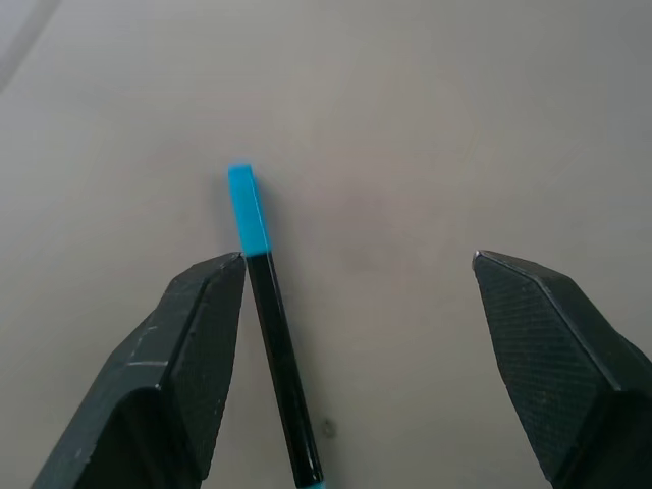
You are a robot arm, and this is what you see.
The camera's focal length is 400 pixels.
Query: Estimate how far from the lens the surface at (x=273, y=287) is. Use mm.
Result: 159 mm.
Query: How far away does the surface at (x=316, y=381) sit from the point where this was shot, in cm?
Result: 15.7 cm.
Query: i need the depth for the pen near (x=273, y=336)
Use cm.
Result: 15.5 cm.
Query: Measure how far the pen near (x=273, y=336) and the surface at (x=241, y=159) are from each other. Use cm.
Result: 7.5 cm.
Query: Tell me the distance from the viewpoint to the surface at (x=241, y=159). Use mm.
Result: 170 mm.
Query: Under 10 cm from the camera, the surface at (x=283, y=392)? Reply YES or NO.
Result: NO.
